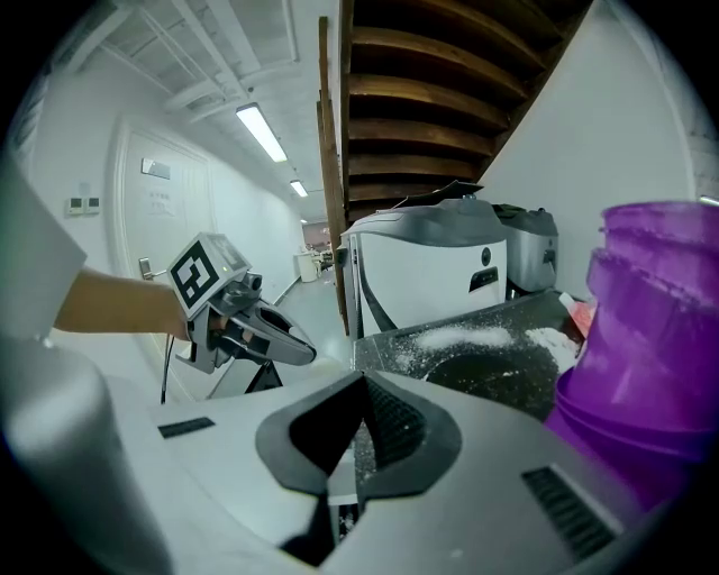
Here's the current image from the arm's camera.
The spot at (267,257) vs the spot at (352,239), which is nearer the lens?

spot at (352,239)

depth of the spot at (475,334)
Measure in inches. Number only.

8.9

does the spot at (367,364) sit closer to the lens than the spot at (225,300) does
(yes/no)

no

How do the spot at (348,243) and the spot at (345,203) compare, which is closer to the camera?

spot at (348,243)

